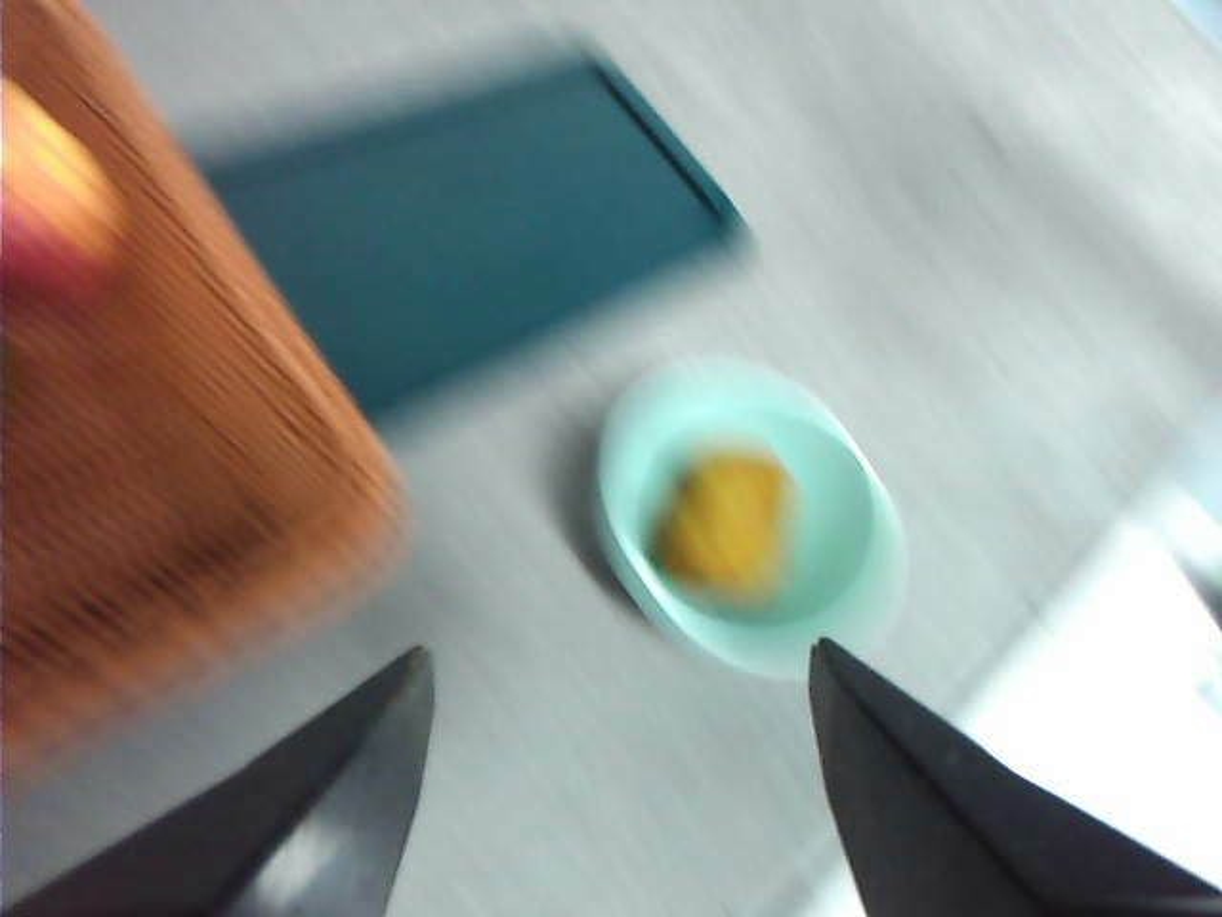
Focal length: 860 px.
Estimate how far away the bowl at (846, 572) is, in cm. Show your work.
Actual size ≈ 11.6 cm
Edge pixels: (632, 596), (856, 447)
Size in pixels = √((856 - 632)² + (596 - 447)²) = 269 px
Distance from the camera = focal length × actual size / size in pixels = 860 × 11.6 / 269 = 37.1 cm
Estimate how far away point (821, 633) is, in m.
0.34
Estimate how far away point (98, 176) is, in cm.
31.3
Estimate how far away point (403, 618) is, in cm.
32.7
